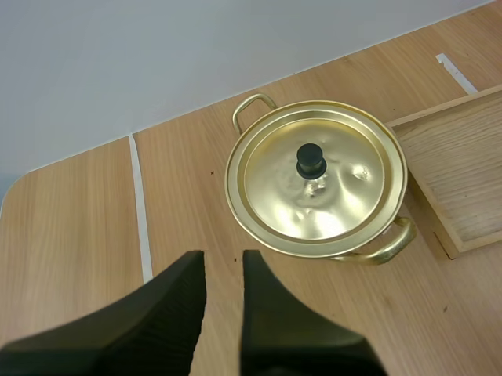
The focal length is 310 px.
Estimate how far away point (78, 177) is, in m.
0.444
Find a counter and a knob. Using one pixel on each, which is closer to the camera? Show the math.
Counter: at (79, 236), depth ~ 39.9 cm
Knob: at (311, 160), depth ~ 26.6 cm
Compare the depths: 26.6 < 39.9
Answer: knob
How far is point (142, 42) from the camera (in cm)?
34.6
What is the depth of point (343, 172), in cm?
28.3
